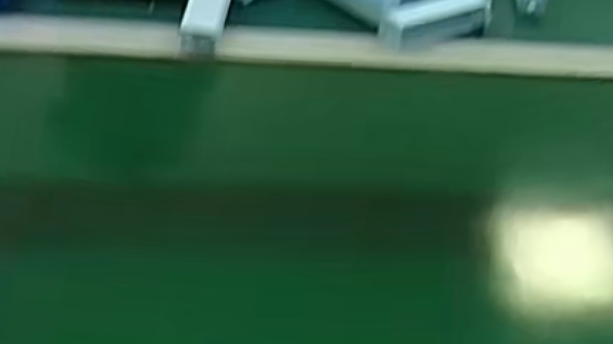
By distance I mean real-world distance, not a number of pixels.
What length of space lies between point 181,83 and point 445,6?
279 mm

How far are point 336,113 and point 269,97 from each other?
0.235 ft

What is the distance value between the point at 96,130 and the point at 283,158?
19.1cm

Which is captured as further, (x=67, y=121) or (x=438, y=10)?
(x=67, y=121)

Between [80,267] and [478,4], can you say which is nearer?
[478,4]

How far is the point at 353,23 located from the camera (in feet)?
2.931

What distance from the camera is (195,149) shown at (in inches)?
36.94

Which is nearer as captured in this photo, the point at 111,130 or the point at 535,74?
the point at 535,74

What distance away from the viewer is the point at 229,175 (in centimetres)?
93.2

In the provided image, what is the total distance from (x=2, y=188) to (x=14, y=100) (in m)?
0.089

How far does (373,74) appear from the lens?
0.884 metres

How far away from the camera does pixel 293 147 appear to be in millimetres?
915

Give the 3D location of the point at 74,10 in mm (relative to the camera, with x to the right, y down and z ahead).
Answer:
(-209, -146, 850)

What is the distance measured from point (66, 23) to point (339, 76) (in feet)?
0.845

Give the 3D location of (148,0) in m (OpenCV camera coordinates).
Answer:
(-0.142, -0.155, 0.844)

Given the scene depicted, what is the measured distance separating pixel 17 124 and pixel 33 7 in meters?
0.130

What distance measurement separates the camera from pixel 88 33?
84.1cm

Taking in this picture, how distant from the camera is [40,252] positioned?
3.056 feet

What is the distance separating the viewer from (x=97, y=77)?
0.922 metres

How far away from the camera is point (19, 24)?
847mm

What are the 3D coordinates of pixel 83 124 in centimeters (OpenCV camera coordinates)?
(-22.2, -4.7, 93.1)
